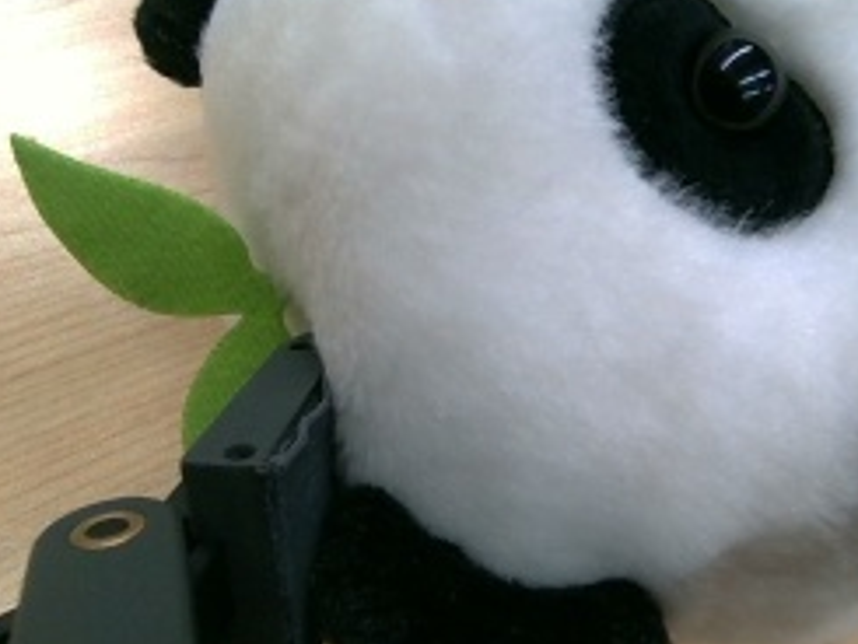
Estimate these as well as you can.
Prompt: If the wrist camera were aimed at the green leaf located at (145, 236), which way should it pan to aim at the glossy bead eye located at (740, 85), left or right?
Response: Right.

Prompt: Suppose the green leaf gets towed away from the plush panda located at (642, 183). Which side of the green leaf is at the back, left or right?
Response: Right.

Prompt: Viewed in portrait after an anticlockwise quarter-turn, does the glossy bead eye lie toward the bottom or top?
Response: Top.

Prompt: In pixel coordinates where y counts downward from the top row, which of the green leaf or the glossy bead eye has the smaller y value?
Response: The glossy bead eye.

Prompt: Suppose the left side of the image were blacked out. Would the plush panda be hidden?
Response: No.

